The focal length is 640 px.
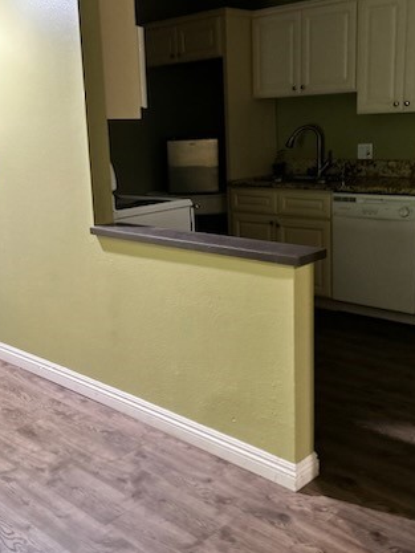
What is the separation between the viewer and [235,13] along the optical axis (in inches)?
179

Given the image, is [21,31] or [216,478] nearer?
[216,478]

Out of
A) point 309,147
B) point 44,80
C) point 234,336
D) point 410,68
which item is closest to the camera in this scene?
point 234,336

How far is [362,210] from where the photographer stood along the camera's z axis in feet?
13.3

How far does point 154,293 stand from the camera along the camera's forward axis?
272 cm

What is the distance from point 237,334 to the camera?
243cm

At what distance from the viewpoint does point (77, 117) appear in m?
2.80

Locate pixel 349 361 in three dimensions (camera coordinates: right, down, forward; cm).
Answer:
(77, 46, 352)

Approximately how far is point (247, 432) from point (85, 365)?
104cm

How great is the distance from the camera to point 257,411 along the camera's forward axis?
2.42 metres

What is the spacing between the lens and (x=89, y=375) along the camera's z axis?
317 cm

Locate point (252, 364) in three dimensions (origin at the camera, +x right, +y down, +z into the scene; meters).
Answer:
(0.17, 0.33, 2.40)

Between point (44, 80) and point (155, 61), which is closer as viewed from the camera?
point (44, 80)

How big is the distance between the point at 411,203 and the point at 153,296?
189 centimetres

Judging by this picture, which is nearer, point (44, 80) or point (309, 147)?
point (44, 80)

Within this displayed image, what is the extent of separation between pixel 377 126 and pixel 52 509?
133 inches

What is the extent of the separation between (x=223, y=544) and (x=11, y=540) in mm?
697

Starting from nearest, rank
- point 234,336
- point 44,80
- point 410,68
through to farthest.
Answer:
point 234,336
point 44,80
point 410,68

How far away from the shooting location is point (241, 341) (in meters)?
2.42

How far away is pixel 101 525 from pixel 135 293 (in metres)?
0.99

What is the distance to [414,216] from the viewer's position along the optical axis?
3.83 m

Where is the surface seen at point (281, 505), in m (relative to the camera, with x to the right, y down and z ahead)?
(0.26, 0.80, 2.26)

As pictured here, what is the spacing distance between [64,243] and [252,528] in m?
1.60
